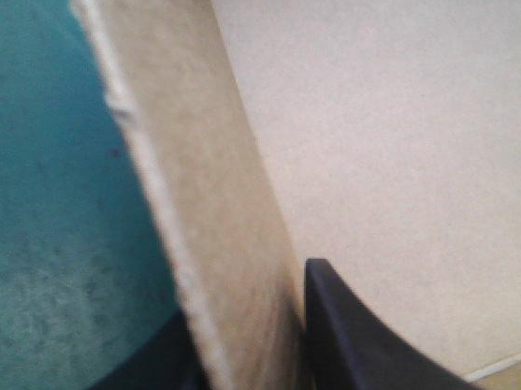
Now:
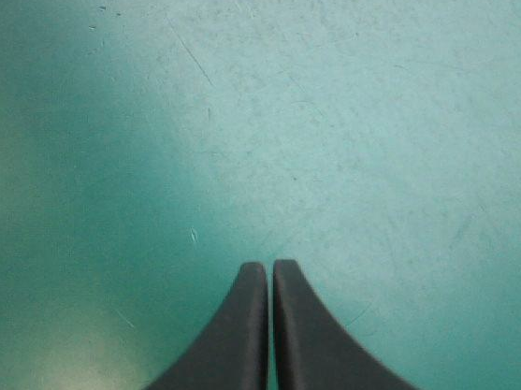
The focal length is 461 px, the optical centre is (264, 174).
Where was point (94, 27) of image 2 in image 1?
out of view
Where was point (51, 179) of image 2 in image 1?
out of view
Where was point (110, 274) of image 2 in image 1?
out of view
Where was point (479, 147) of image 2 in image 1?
out of view
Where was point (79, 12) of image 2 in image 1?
out of view
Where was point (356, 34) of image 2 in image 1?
out of view
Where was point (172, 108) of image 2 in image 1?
out of view
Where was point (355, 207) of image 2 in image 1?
out of view
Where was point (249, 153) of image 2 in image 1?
out of view
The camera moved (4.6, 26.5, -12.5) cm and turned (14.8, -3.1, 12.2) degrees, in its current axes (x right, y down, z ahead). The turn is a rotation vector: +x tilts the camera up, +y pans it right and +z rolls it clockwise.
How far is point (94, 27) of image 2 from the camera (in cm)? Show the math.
In image 1: out of view, so can't triangulate
Depth by eye: about 28.0 cm
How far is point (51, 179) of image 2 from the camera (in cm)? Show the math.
In image 1: out of view, so can't triangulate
Depth by eye: about 26.0 cm
